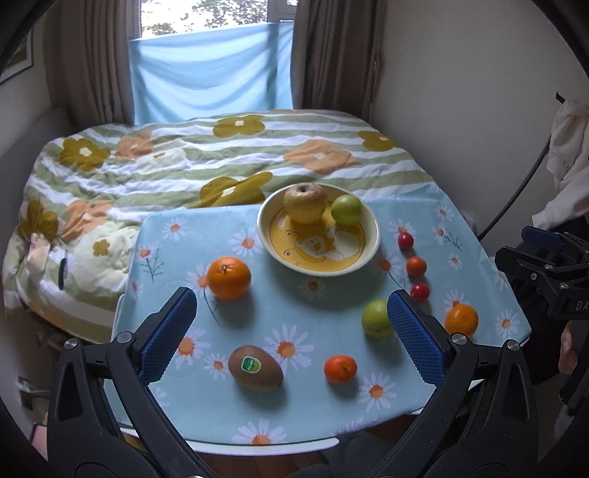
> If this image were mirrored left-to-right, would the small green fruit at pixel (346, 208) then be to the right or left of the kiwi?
left
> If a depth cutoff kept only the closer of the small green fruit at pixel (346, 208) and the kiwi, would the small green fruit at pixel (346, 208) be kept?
no
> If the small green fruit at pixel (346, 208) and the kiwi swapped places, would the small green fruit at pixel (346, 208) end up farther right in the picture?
no
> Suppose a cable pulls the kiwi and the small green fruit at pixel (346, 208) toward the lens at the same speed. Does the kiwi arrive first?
yes
